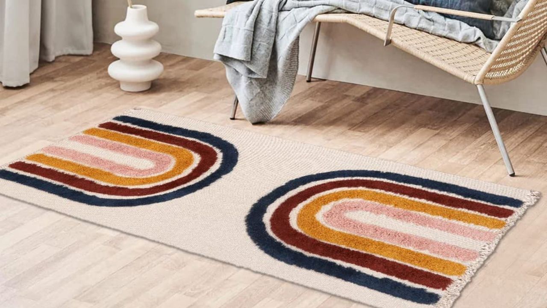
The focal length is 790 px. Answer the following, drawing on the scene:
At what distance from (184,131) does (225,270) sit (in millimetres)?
999

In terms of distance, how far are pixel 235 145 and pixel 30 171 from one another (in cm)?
70

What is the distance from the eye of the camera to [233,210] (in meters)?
2.30

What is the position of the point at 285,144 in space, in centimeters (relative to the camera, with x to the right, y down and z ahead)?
(4, -3, 280)

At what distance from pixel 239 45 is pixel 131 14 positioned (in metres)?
0.62

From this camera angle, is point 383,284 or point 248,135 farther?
point 248,135

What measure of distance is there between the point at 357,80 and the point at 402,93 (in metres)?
0.22

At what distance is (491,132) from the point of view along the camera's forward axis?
2.95 metres

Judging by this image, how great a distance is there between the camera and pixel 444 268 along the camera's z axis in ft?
6.60

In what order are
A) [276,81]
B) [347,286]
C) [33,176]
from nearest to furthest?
[347,286] → [33,176] → [276,81]

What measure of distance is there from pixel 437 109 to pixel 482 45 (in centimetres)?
39

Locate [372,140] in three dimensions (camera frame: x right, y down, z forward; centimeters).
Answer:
(36, -5, 286)

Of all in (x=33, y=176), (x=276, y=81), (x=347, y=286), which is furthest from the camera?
(x=276, y=81)

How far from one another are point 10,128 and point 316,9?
47.6 inches

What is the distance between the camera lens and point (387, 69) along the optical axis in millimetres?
3371

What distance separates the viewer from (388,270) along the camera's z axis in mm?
1992

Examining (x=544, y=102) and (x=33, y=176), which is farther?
(x=544, y=102)

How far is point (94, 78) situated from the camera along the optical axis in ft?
11.6

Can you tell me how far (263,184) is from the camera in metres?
2.48

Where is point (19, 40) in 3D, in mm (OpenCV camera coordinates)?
(-1072, -478, 3346)

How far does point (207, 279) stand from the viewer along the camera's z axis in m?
1.96

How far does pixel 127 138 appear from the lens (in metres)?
2.83

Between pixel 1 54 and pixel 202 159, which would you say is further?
pixel 1 54
